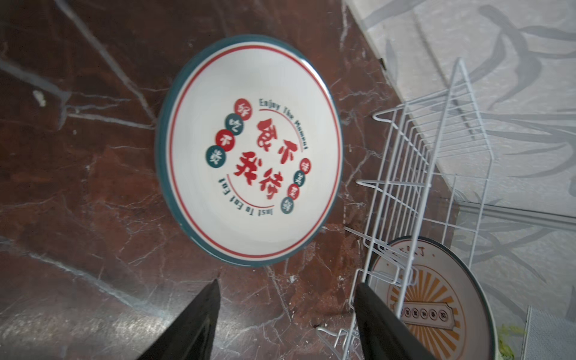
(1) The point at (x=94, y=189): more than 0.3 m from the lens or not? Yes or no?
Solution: No.
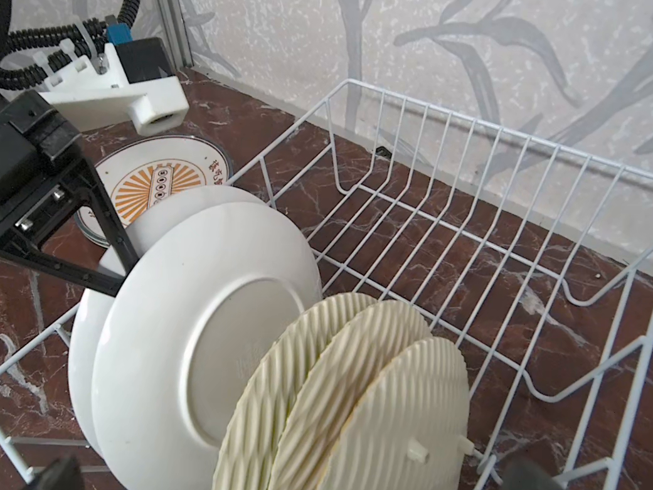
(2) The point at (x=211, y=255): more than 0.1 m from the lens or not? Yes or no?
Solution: Yes.
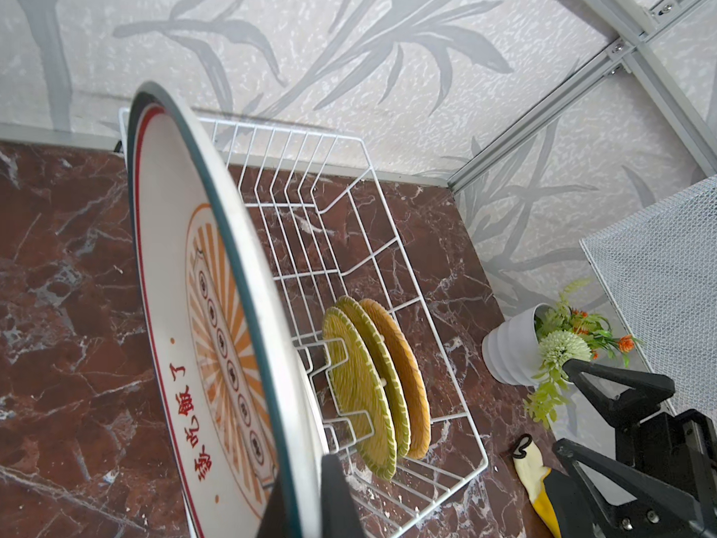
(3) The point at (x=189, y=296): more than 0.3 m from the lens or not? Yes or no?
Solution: No.
